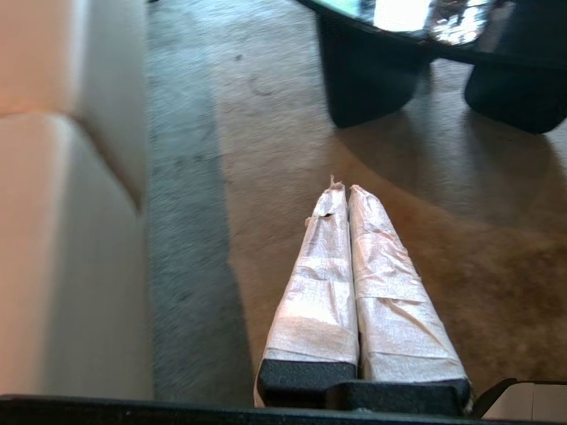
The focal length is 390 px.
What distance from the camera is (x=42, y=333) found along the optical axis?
310mm

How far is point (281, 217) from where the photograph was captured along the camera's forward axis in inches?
33.72

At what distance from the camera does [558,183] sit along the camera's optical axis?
86.0cm

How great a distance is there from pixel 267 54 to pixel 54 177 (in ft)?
3.001

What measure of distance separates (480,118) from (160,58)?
944 millimetres

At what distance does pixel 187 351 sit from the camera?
714 millimetres

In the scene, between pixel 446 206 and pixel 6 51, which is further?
pixel 446 206

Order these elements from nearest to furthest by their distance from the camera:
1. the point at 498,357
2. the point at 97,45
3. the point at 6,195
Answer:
the point at 6,195 < the point at 97,45 < the point at 498,357

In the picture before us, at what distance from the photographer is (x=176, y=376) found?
0.690 meters

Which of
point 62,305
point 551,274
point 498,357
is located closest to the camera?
point 62,305

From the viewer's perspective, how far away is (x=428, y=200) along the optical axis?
858 mm

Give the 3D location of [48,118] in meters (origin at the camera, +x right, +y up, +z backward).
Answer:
(-0.266, 0.107, -0.451)

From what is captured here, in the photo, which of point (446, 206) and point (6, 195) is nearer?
point (6, 195)

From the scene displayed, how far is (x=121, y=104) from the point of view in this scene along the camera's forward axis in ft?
2.025

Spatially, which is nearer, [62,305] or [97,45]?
[62,305]

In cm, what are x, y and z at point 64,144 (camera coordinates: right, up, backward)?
(-23.9, 7.5, -43.5)

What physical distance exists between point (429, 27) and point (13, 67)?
51.4 centimetres

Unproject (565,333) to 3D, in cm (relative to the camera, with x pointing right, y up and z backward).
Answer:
(53.6, -22.9, -68.0)

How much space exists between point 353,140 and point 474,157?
0.303 meters

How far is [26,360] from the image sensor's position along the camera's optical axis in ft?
0.963

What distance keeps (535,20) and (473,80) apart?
0.498m

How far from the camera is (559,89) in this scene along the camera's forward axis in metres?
0.823

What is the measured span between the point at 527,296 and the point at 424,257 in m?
0.213
